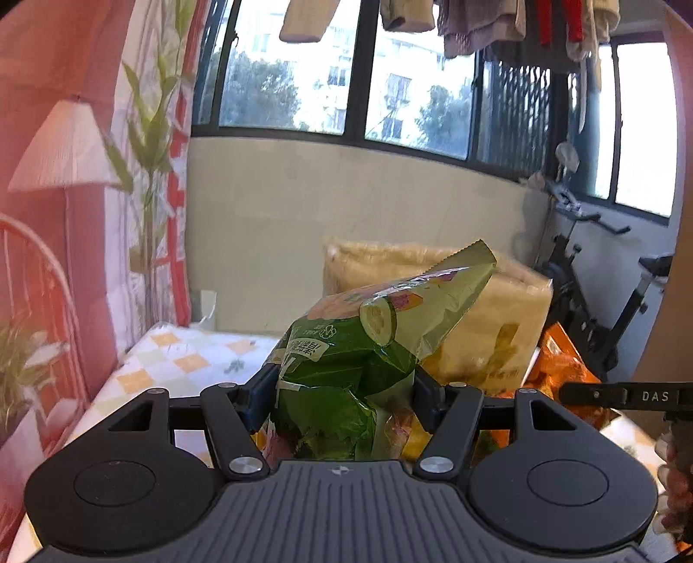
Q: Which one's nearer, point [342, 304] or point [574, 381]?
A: point [342, 304]
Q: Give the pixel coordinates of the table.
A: [182, 355]
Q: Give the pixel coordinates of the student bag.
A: not visible
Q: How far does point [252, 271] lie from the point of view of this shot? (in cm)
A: 156.1 centimetres
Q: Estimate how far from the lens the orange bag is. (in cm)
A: 25.2 centimetres
